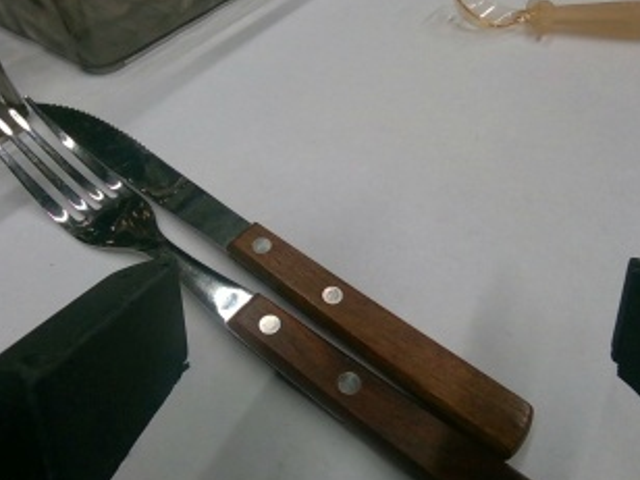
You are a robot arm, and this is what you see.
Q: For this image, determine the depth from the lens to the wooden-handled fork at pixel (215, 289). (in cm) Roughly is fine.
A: Roughly 13 centimetres
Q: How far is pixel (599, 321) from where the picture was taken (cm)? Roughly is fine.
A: Roughly 14 centimetres
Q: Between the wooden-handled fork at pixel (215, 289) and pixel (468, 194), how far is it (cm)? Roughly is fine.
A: Roughly 10 centimetres
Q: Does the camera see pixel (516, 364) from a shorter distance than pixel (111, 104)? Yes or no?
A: Yes
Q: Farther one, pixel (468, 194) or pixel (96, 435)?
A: Pixel (468, 194)
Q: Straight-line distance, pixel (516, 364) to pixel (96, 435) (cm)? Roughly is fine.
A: Roughly 11 centimetres
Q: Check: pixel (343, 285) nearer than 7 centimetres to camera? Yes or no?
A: No
